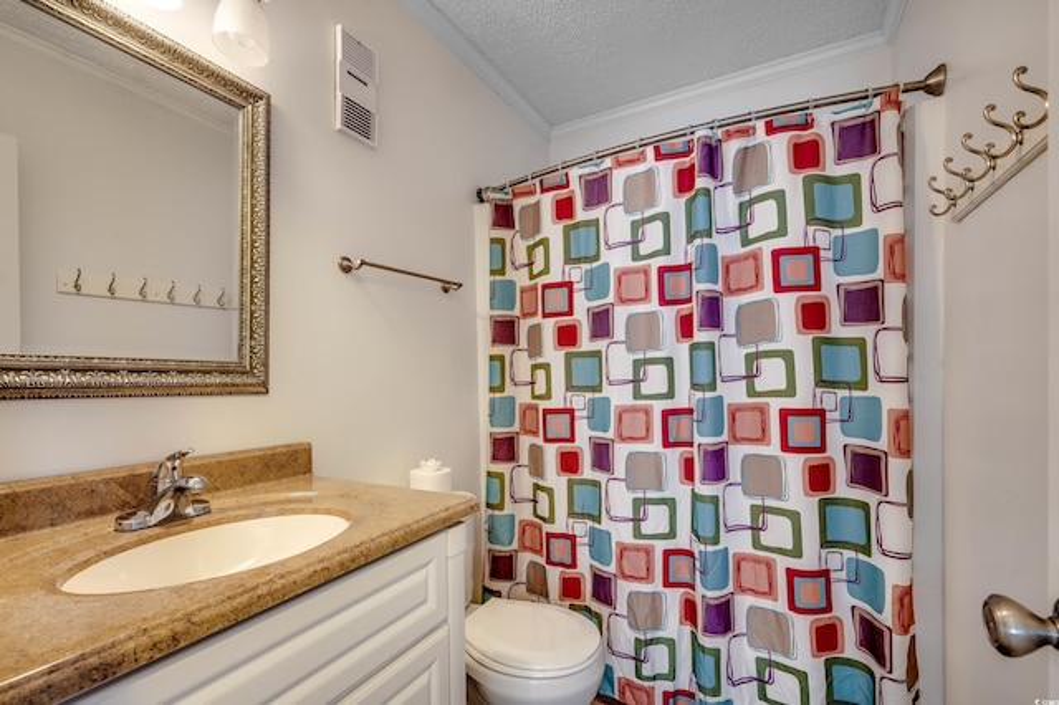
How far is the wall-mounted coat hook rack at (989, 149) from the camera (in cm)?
95.9
